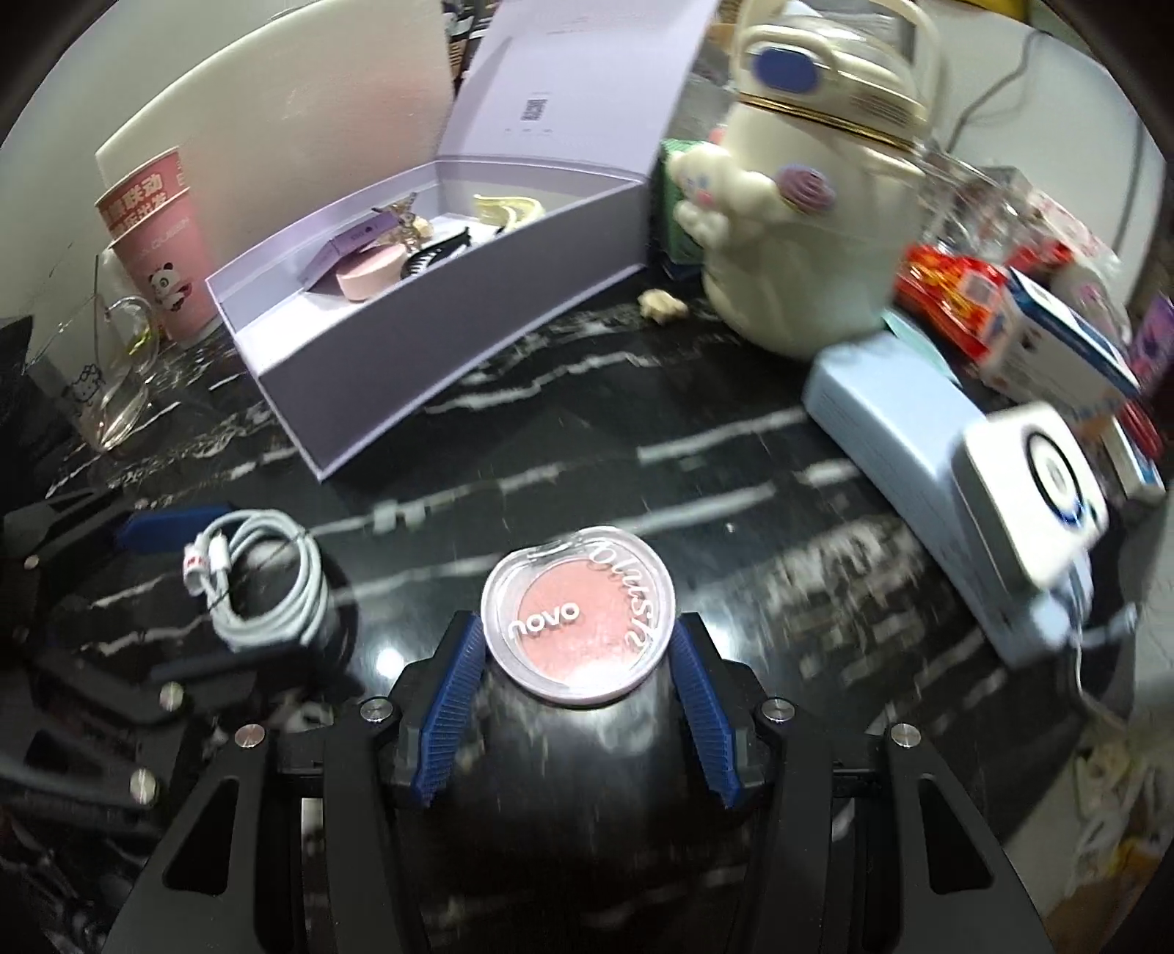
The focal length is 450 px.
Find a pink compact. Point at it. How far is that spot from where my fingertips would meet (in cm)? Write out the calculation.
Where the fingertips would meet: pixel (581, 625), depth ≈ 12.9 cm
Pink compact: pixel (580, 610), depth ≈ 12.6 cm
Ahead = object depth - fingertip depth = 12.6 - 12.9 = -0.3 cm
Right of the fingertips ≈ 0.0 cm
Down from the fingertips ≈ -0.5 cm
Distance = sqrt(ahead^2 + right^2 + down^2) = sqrt((-0.3)^2 + 0.0^2 + (-0.5)^2) = 0.6 cm
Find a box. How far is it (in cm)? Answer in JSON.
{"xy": [527, 137], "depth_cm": 24.1}
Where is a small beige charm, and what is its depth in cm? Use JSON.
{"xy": [658, 306], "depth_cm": 21.0}
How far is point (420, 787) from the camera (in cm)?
6.4
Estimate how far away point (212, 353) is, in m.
0.258
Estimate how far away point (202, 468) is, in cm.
18.4
